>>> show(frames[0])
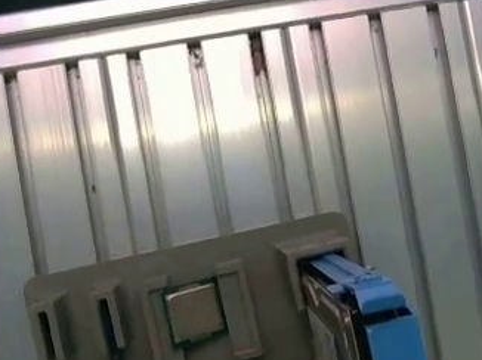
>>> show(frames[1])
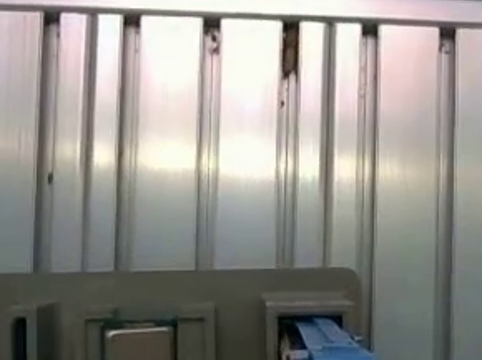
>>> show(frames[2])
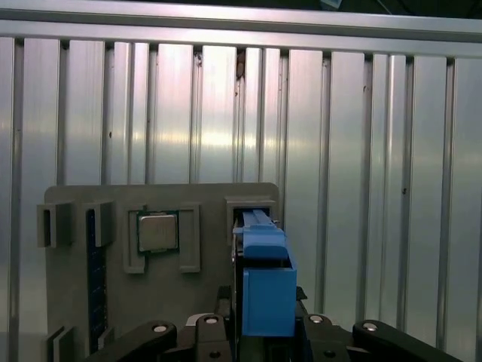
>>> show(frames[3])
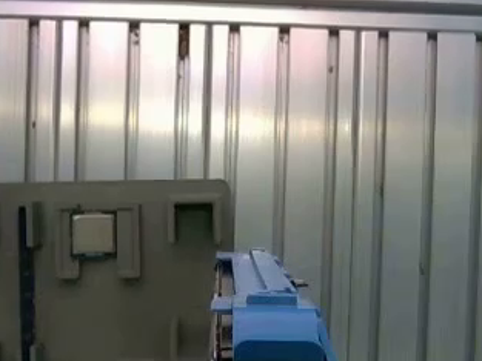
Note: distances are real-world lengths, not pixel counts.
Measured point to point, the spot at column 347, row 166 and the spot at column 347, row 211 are 3.6 centimetres apart.
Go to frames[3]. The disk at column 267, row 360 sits 11.5 centimetres from the camera.
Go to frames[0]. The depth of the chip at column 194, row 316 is 35.8 centimetres.
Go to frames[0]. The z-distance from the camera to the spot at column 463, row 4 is 39.1 centimetres.
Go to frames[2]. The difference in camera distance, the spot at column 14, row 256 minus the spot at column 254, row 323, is 15.1 centimetres.
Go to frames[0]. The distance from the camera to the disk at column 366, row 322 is 22.2 centimetres.
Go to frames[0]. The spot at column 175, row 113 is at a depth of 37.8 centimetres.
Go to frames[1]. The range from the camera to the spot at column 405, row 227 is 32.6 centimetres.
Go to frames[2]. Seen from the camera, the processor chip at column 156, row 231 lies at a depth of 25.5 centimetres.
